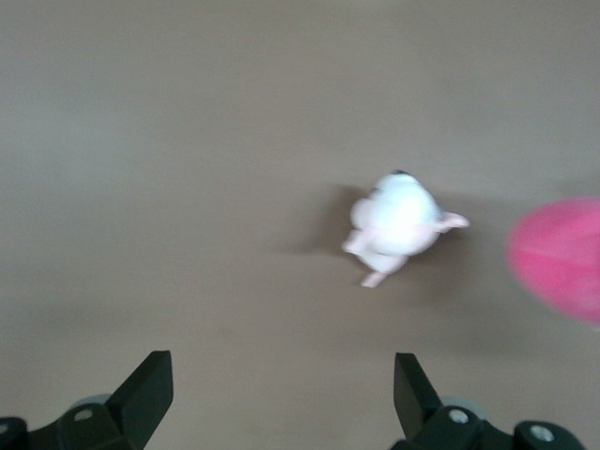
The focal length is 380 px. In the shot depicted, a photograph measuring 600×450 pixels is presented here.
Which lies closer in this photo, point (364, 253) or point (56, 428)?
point (56, 428)

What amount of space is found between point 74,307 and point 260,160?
0.38m

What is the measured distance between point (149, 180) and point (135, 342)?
0.858ft

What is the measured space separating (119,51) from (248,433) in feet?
2.14

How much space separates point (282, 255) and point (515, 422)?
0.53m

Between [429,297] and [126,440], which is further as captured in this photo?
[429,297]

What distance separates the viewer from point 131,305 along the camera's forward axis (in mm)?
606

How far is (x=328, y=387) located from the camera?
641 millimetres

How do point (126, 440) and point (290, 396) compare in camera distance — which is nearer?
point (126, 440)

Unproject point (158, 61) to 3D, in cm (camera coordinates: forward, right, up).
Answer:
(59.6, -22.2, 25.5)

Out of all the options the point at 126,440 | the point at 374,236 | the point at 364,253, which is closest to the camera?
the point at 126,440

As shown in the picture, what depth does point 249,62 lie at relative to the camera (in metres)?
0.61

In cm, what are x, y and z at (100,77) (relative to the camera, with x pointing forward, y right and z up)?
(58.9, -30.8, 22.8)

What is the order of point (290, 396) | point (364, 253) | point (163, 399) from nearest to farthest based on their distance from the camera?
point (163, 399) < point (364, 253) < point (290, 396)

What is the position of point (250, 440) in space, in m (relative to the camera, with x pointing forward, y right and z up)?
(0.630, -0.083, -0.366)

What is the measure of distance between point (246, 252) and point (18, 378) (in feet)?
1.34

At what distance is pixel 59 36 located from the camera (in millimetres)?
580

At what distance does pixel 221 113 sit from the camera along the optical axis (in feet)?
2.00

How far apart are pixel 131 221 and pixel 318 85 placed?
372 mm

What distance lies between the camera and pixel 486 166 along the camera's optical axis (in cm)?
65.8

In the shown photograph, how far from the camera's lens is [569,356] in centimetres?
68.4

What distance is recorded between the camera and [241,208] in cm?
61.8

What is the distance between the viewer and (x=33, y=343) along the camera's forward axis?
59.3cm
